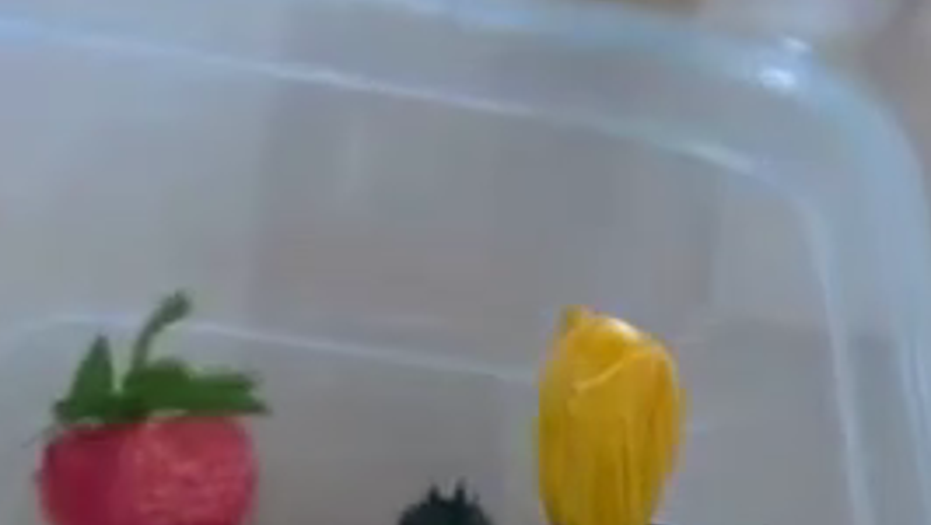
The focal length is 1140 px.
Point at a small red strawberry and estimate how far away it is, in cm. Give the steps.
Pixel: (145, 460)
Opposite edges: (58, 405), (244, 517)
Apparent size = √((244 - 58)² + (517 - 405)²) = 217 px
Physical size ≈ 3.3 cm
Distance = focal length · physical size / apparent size = 1140 · 3.3 / 217 = 17.3 cm
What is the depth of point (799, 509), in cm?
21.8
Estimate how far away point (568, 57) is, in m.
0.268
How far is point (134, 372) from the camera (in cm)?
16.9
